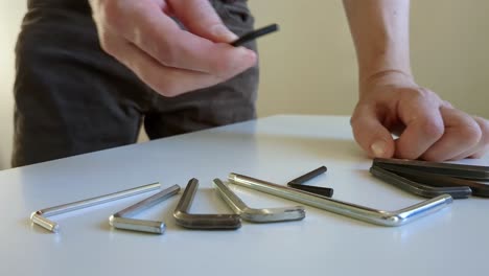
Depth of the hex key @ 344,205 from the viewer?
Options: 25.6 inches | 51.5 inches
Answer: 25.6 inches
Measure the hex key @ 344,205 for me, longest side.
Options: 7.1 inches | 2.9 inches | 4.5 inches | 1.8 inches
Answer: 7.1 inches
